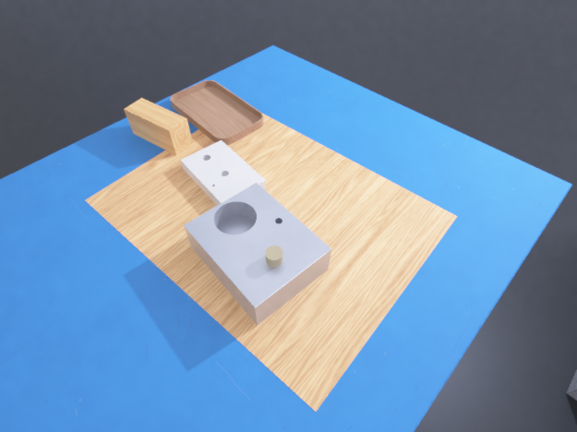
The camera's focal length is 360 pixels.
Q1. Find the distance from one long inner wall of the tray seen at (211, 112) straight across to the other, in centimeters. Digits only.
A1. 9.8

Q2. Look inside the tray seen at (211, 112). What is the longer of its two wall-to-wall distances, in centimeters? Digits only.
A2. 17.2

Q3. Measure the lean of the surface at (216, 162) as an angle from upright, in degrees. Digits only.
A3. 90

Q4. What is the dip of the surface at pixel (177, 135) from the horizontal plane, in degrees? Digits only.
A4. 90

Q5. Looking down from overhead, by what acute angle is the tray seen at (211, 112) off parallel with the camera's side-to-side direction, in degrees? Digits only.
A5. 47

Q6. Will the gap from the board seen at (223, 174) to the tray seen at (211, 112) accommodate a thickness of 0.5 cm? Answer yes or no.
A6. yes

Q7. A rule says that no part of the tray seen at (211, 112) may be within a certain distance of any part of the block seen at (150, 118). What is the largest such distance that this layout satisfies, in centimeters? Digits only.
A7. 2.9

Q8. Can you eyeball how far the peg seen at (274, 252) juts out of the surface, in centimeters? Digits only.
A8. 1.5

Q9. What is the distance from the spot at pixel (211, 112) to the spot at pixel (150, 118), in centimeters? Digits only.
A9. 12.9

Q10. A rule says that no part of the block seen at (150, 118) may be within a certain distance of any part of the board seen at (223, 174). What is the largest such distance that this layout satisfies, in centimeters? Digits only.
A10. 3.3

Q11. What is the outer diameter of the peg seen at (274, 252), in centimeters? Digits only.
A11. 2.0

